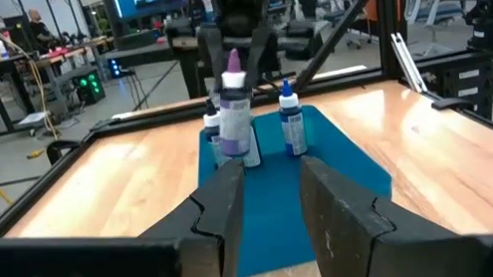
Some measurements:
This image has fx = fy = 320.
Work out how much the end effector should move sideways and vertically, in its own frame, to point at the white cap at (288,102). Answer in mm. You'd move 63 millimetres right and 101 millimetres down.
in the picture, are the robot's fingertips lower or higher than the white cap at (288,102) The robot's fingertips are lower in the picture.
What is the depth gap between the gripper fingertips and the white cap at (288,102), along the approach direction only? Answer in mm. About 363 millimetres.
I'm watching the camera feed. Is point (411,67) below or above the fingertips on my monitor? Point (411,67) appears above the fingertips in the photo.
